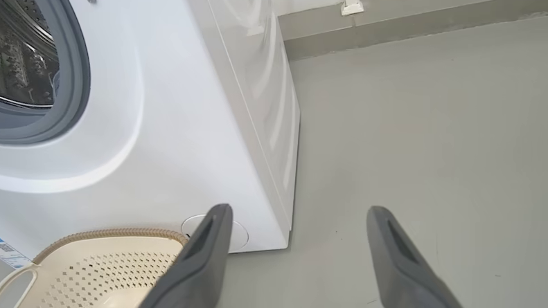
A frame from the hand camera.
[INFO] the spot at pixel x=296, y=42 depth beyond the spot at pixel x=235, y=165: 0.633 meters
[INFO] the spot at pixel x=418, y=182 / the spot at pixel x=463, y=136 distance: 0.152 meters
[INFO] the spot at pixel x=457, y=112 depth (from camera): 0.710 meters
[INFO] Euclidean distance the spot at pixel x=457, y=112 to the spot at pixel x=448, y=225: 0.300 meters
